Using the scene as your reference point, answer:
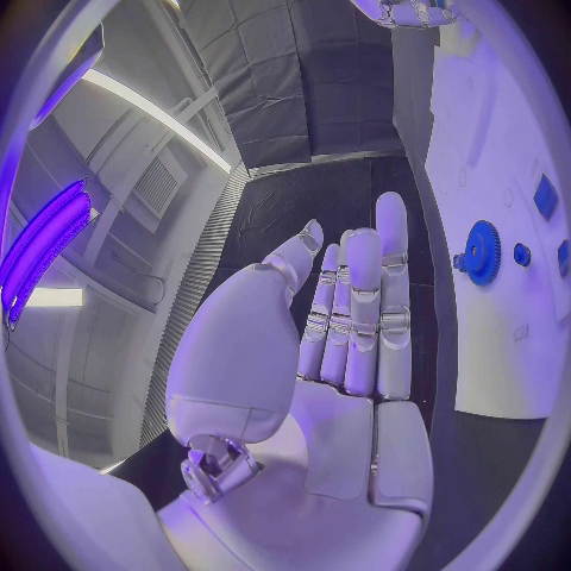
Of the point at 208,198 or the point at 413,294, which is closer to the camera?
the point at 413,294

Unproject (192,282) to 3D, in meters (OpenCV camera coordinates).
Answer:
(-0.857, -0.030, 1.287)

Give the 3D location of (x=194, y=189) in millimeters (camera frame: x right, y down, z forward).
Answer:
(-1321, -1091, 1891)

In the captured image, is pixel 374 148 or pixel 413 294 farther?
pixel 374 148

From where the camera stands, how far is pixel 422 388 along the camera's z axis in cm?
48.3

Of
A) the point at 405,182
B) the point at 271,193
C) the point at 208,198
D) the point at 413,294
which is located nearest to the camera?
the point at 413,294

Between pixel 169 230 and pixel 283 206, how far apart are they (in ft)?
4.988

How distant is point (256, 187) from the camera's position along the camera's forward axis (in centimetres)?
143.3

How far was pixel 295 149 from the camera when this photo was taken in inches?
46.18

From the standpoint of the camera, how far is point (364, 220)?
2.792 feet

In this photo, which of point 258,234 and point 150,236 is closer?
point 258,234

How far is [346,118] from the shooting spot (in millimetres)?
880

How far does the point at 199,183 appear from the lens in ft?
6.314

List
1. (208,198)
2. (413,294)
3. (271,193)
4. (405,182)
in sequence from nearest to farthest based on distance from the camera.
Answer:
(413,294) < (405,182) < (271,193) < (208,198)

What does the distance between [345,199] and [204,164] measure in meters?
2.303

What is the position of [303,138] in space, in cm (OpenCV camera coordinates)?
(12.2, -94.9, 108.6)

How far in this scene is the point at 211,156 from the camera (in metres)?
1.508

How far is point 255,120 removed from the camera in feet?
3.426

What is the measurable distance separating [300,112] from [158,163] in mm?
1752

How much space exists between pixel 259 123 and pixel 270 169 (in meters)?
0.426

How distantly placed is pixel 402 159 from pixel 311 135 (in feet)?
2.362

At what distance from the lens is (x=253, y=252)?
109.7 centimetres

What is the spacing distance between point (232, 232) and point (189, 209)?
986 mm
